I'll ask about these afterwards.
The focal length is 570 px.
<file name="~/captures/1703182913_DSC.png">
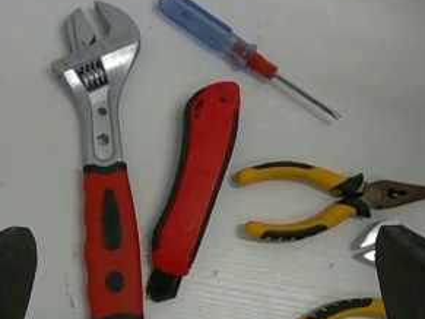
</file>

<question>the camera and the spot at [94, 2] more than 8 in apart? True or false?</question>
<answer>True</answer>
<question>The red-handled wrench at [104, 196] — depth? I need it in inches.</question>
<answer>Approx. 15 in</answer>
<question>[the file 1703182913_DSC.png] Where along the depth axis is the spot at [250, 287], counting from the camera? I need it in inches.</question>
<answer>Approx. 15 in</answer>
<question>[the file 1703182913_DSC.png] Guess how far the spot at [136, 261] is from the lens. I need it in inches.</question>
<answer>Approx. 15 in</answer>
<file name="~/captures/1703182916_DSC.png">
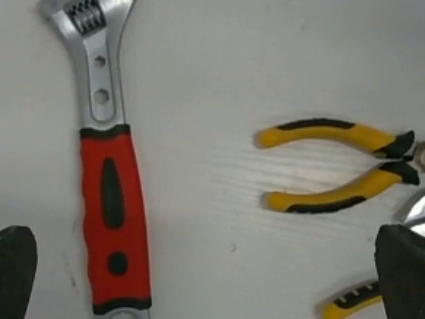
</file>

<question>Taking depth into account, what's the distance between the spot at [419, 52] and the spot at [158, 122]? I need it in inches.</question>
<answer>Approx. 7 in</answer>
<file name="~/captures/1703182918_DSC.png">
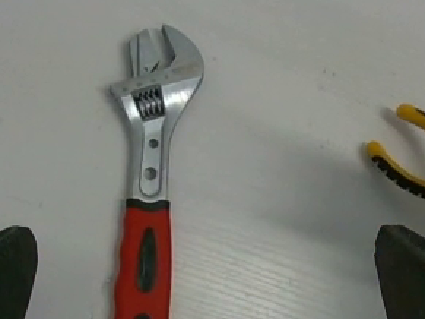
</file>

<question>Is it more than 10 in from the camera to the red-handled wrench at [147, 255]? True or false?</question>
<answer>True</answer>
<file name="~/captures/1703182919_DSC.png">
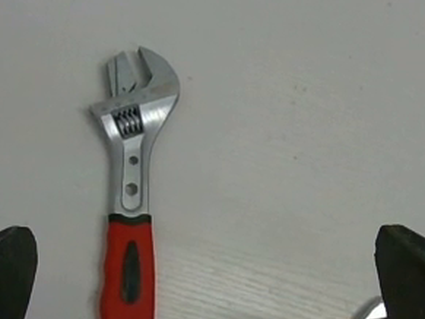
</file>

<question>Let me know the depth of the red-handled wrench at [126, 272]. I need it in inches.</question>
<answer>Approx. 15 in</answer>
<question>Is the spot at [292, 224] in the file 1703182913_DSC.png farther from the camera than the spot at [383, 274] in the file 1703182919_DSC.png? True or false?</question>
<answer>True</answer>
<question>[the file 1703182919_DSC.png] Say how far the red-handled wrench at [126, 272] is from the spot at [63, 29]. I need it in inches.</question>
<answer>Approx. 7 in</answer>
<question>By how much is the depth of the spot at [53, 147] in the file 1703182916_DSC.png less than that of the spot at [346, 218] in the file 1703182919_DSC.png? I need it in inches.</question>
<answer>4 in</answer>
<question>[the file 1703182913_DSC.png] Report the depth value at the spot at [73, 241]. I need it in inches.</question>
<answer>Approx. 15 in</answer>
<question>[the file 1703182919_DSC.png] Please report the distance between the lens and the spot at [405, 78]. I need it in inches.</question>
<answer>Approx. 19 in</answer>
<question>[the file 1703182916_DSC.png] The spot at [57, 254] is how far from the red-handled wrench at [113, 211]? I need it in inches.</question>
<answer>Approx. 2 in</answer>
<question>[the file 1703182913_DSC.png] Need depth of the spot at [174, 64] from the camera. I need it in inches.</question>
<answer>Approx. 17 in</answer>
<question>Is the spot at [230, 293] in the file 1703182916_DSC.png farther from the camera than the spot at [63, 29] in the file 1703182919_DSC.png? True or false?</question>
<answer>False</answer>
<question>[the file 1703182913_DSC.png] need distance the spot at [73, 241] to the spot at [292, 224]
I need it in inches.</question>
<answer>Approx. 6 in</answer>
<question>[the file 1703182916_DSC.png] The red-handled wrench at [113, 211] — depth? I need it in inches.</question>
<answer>Approx. 13 in</answer>
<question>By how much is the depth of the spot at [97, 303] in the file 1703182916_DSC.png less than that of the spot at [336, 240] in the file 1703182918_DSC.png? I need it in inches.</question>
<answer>3 in</answer>
